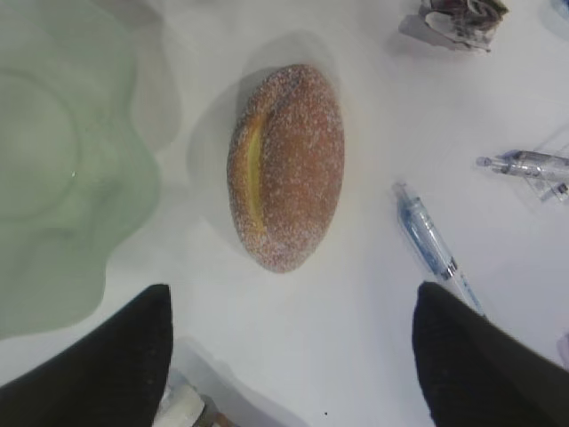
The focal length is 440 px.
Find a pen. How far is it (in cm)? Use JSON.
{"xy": [413, 215], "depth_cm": 26.8}
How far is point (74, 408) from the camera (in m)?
0.067
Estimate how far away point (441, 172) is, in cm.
27.5
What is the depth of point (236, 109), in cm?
27.4
